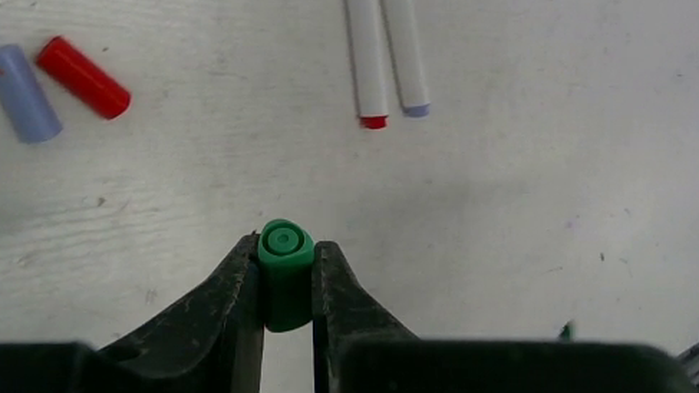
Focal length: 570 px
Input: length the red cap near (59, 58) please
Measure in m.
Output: 0.031 m
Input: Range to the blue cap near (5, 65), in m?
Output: 0.169 m
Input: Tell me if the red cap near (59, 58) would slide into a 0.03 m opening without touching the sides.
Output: yes
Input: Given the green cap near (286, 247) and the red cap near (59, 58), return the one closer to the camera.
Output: the green cap
